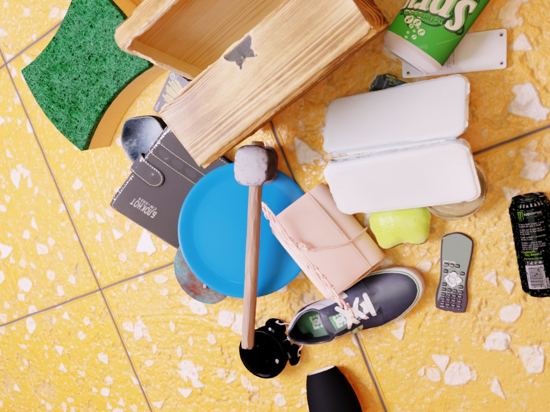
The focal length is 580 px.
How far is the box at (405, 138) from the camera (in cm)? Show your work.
Opposite edges: (323, 170), (482, 170)
Actual size ≈ 21.8 cm
Size in pixels = 482 - 323 = 159 px
Distance = focal length · actual size / size in pixels = 580 · 21.8 / 159 = 79.5 cm
